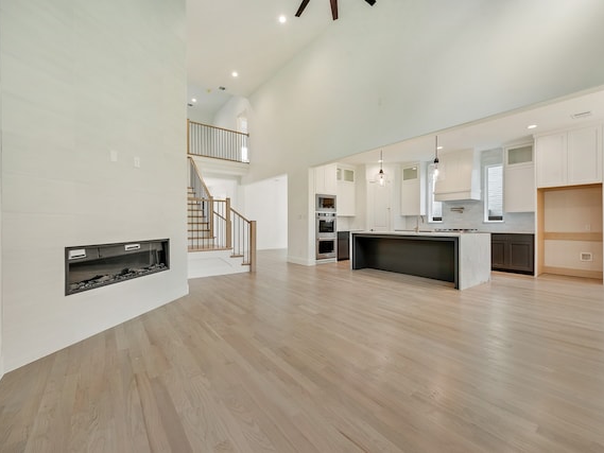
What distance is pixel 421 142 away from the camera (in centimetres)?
585

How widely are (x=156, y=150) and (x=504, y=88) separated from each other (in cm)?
459

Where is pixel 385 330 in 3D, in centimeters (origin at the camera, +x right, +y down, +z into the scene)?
(83, 102, 263)

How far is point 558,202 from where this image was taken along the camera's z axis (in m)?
5.50

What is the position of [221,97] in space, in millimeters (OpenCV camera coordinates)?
(-3169, -5128, 10783)

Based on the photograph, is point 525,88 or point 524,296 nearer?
point 525,88

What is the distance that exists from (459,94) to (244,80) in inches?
257

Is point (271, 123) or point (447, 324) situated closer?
point (447, 324)

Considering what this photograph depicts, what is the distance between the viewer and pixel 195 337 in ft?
8.40

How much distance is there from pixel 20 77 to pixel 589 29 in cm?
542

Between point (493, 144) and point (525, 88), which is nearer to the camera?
point (525, 88)

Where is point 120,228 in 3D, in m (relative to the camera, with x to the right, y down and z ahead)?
(-2.02, 0.02, 3.09)

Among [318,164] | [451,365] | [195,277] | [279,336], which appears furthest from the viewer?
[318,164]

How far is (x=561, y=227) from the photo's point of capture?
550 cm

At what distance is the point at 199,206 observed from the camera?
6.97 m

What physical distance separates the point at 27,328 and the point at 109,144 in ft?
6.09

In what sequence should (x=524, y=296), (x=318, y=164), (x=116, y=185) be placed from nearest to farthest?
(x=116, y=185) → (x=524, y=296) → (x=318, y=164)

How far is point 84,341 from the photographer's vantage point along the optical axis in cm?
258

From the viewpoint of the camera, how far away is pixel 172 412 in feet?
5.01

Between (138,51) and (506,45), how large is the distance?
464 cm

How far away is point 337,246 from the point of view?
24.9ft

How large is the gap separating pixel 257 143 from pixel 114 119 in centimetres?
603

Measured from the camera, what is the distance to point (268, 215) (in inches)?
430
